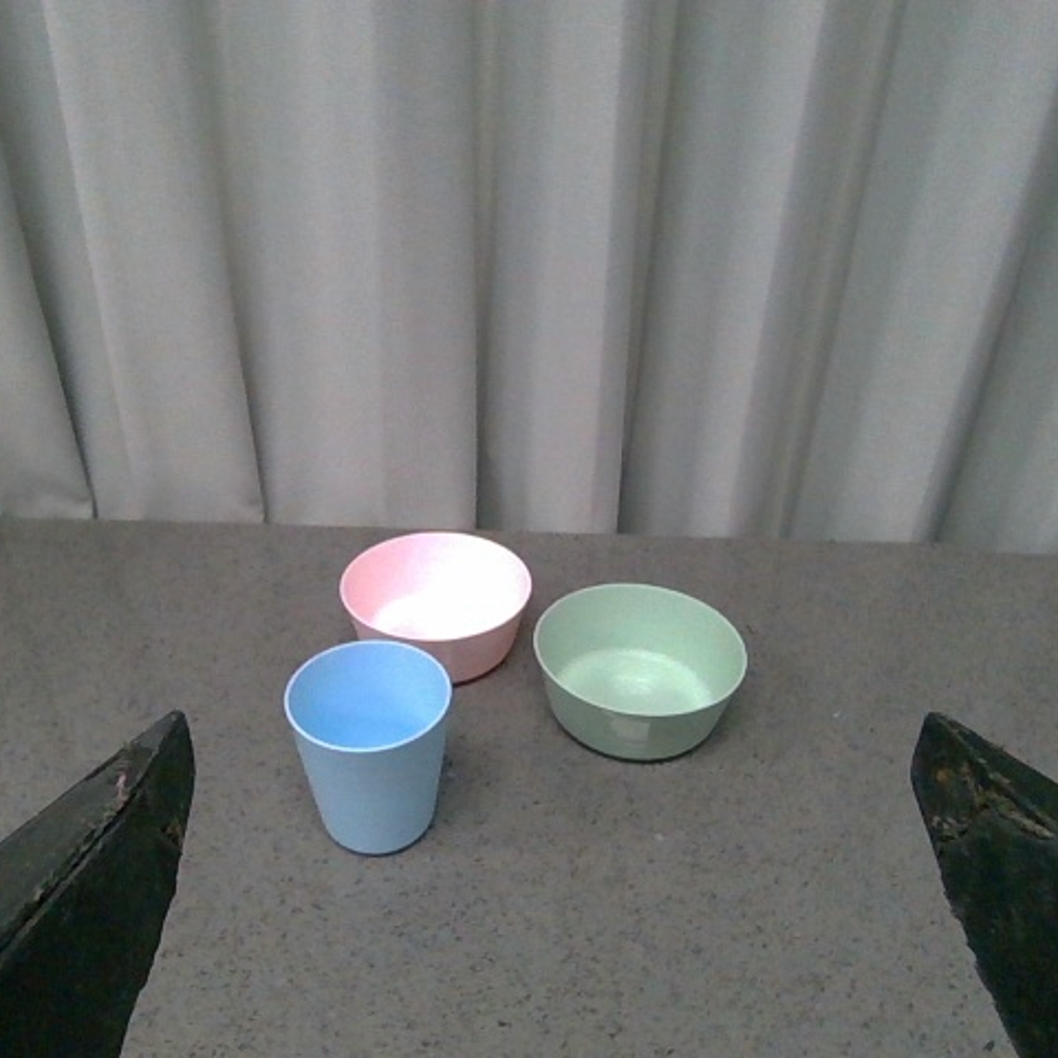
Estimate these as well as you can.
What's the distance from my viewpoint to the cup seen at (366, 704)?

45.2 cm

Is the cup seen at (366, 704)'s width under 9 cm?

yes

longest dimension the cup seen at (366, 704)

10.2 cm

